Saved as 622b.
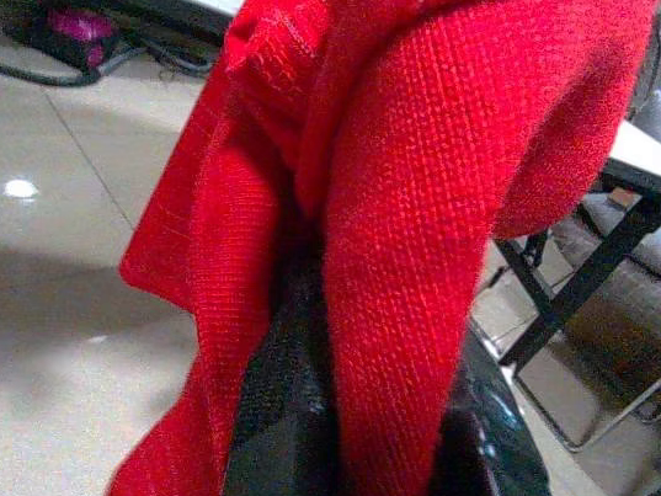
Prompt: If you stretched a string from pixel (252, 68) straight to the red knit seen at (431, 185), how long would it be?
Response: approx. 40 mm

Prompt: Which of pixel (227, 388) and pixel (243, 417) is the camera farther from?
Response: pixel (227, 388)

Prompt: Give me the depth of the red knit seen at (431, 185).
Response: approx. 54 mm

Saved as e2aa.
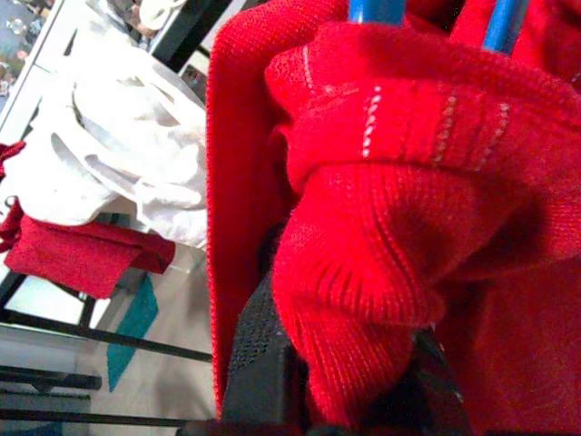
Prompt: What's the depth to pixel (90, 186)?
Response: approx. 363 mm

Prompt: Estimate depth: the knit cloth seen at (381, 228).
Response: approx. 48 mm

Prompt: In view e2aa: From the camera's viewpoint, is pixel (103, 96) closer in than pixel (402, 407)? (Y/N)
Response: N

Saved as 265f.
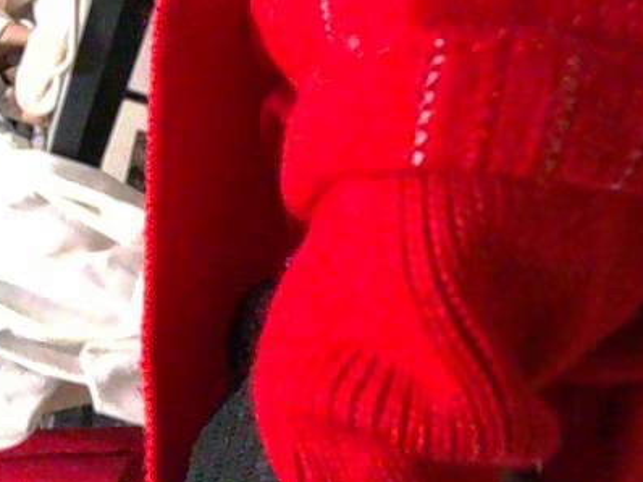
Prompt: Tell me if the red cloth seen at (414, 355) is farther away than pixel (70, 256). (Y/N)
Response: N

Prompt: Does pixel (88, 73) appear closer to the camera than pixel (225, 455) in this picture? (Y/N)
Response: N

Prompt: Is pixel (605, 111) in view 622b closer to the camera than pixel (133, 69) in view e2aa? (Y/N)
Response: Y

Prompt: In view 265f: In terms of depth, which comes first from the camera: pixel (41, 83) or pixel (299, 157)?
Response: pixel (299, 157)

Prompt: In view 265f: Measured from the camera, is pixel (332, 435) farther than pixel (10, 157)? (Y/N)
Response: N

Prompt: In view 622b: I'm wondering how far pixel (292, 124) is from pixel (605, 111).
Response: approx. 46 mm

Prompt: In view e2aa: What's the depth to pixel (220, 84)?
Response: approx. 71 mm

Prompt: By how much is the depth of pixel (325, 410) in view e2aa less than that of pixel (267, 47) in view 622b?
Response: 22 mm

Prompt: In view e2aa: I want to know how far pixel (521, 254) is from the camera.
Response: approx. 64 mm

